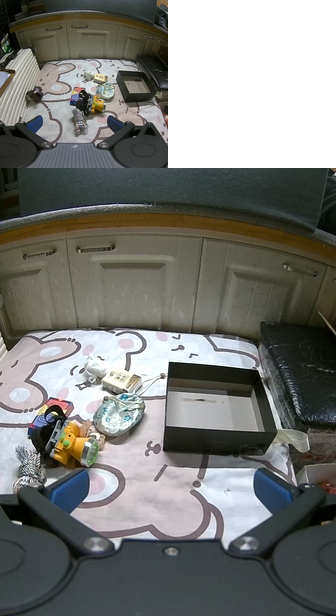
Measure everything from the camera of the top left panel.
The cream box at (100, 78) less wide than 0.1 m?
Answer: Yes.
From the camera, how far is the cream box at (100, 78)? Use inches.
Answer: Relative to the camera, the cream box at (100, 78) sits at a depth of 20.9 in.
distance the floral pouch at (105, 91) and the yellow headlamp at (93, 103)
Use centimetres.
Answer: The floral pouch at (105, 91) and the yellow headlamp at (93, 103) are 12.1 cm apart.
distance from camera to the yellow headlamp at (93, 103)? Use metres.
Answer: Looking through the camera, the yellow headlamp at (93, 103) is about 0.397 m away.
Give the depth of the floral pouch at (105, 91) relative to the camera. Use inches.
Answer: The z-distance from the camera to the floral pouch at (105, 91) is 18.6 in.
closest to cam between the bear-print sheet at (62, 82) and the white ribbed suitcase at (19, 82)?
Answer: The bear-print sheet at (62, 82) and the white ribbed suitcase at (19, 82) differ in depth, and the closer of them is the white ribbed suitcase.
